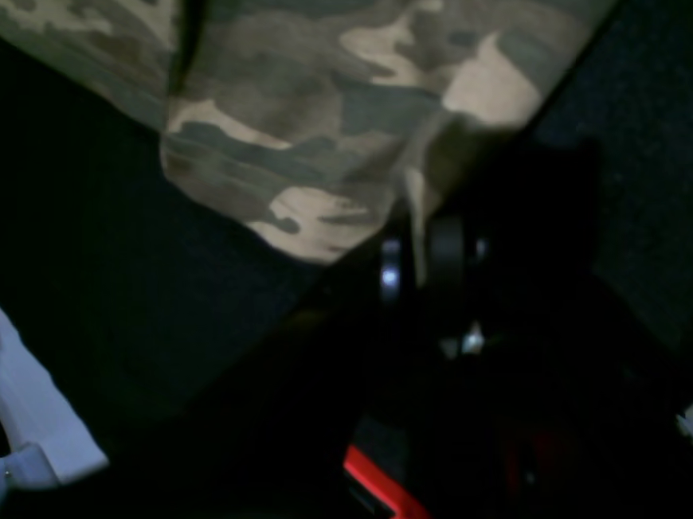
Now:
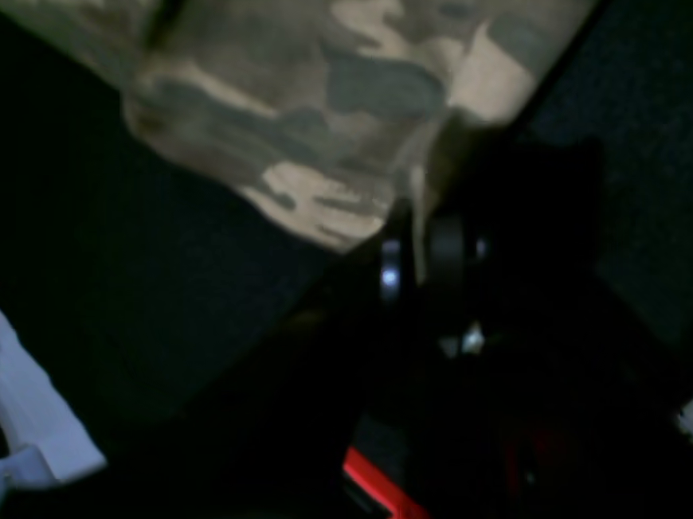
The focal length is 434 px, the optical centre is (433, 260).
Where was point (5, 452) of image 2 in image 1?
[6, 451]
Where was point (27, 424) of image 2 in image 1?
[28, 423]
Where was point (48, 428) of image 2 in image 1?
[50, 427]
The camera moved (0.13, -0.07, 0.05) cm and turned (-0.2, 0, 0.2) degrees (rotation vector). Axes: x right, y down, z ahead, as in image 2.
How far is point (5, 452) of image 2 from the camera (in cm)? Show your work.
In image 1: (6, 451)
Lens distortion: too large to triangulate
Estimated depth ≈ 33.4 cm
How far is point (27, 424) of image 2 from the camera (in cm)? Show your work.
In image 1: (28, 423)
Lens distortion: too large to triangulate
Estimated depth ≈ 31.7 cm
